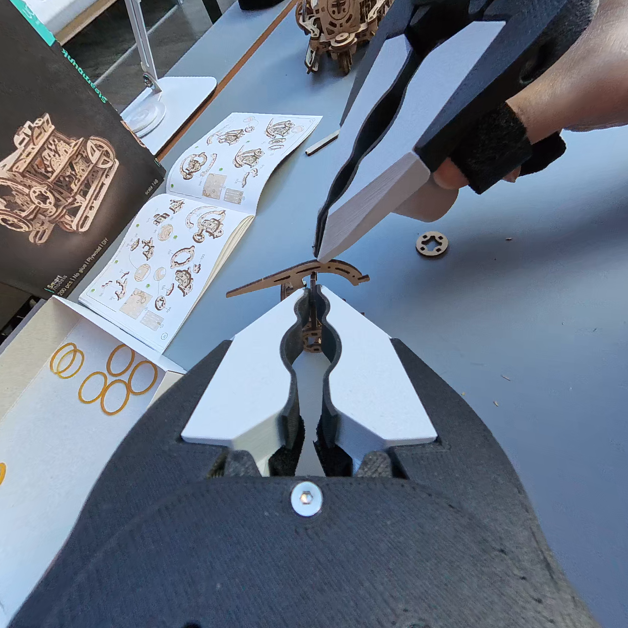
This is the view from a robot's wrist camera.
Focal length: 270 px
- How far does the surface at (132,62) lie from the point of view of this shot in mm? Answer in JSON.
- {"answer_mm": 2767}
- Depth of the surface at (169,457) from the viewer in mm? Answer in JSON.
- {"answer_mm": 61}
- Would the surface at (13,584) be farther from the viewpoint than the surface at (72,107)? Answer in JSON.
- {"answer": false}
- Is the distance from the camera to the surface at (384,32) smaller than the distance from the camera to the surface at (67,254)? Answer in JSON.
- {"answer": true}
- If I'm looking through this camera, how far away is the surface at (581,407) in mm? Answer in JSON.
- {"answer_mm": 140}
